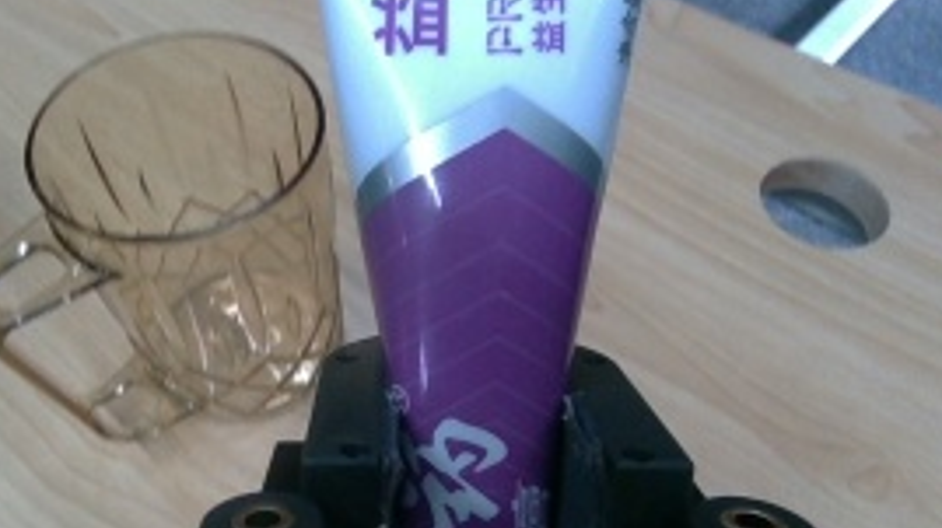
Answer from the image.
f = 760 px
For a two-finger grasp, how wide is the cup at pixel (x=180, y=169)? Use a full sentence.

The cup at pixel (x=180, y=169) is approximately 87 mm in width.

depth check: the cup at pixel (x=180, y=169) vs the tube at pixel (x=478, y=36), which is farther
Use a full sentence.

Comparing the tube at pixel (x=478, y=36) and the cup at pixel (x=180, y=169), the more distant object is the cup.

